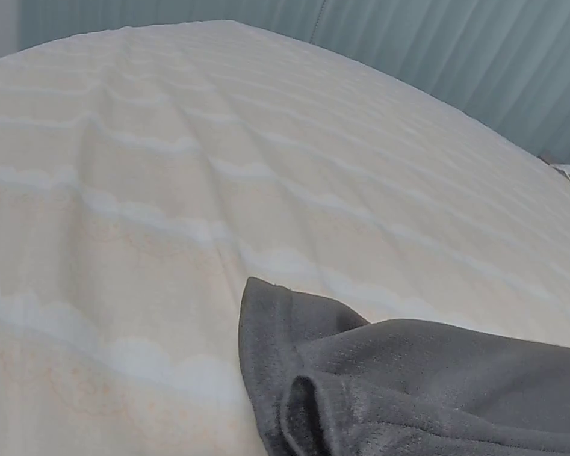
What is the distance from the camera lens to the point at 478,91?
52.41 inches

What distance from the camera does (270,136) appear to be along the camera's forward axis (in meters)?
0.282

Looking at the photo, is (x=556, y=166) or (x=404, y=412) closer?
(x=404, y=412)

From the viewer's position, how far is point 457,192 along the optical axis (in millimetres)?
330

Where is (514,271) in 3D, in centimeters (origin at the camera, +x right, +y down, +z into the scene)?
(20.4, 2.8, 23.4)

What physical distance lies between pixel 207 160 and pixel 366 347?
0.164 metres

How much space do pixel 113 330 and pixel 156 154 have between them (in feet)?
0.444

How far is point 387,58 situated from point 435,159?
3.918 ft

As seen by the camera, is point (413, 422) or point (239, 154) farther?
point (239, 154)

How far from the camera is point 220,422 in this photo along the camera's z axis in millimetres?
91

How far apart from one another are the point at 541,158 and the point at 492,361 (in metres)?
1.923

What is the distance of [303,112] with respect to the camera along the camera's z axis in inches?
14.42

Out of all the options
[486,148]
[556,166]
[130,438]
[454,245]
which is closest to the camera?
[130,438]

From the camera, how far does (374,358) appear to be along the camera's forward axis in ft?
0.353

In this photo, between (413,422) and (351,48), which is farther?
(351,48)

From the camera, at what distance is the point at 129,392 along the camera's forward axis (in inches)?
3.63

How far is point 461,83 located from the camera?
4.358ft

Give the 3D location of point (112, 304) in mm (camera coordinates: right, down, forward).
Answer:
(-71, 27, 118)

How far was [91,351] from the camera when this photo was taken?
0.100 m

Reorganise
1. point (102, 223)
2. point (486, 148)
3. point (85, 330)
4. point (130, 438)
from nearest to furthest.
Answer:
point (130, 438)
point (85, 330)
point (102, 223)
point (486, 148)

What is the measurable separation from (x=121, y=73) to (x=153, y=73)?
3.6cm

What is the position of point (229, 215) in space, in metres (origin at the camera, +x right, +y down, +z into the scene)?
(-0.031, -0.007, 0.180)

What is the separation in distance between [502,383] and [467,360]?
2.3 cm
